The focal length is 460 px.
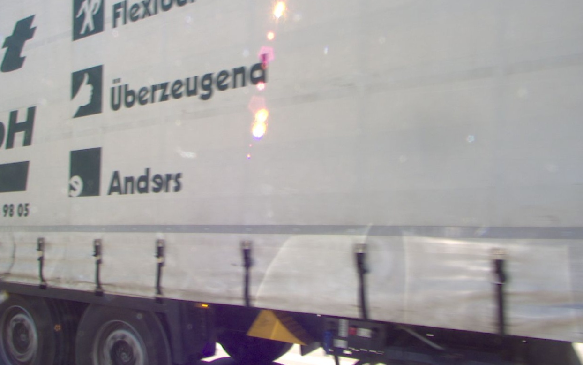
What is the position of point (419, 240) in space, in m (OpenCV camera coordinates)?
(0.66, 0.30, 2.51)

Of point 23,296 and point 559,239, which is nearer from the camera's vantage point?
point 559,239

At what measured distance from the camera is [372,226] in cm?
246

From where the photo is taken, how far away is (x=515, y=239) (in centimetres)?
221

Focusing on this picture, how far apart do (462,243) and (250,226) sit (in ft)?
3.79

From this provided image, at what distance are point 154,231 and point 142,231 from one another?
13 centimetres

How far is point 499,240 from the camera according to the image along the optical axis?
7.56 feet

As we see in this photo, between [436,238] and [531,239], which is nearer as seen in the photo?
[531,239]

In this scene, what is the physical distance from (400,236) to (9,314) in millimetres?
3693

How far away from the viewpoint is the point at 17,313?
4.10m

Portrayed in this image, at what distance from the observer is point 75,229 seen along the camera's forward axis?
347cm

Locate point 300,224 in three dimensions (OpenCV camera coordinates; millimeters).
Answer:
(41, 235, 2583)

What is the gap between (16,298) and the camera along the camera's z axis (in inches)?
162

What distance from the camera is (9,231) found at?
399 centimetres

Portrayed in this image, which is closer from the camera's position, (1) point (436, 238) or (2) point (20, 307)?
(1) point (436, 238)

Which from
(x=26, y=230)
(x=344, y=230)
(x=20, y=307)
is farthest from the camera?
(x=20, y=307)

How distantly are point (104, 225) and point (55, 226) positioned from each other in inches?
22.7

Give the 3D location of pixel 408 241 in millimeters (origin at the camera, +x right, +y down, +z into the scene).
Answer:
(631, 320, 2605)

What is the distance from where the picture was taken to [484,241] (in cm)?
236

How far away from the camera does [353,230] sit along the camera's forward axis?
97.3 inches

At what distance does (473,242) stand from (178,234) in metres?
1.82

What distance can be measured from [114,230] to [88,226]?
0.29 m

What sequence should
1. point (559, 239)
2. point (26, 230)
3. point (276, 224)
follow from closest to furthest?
point (559, 239) → point (276, 224) → point (26, 230)
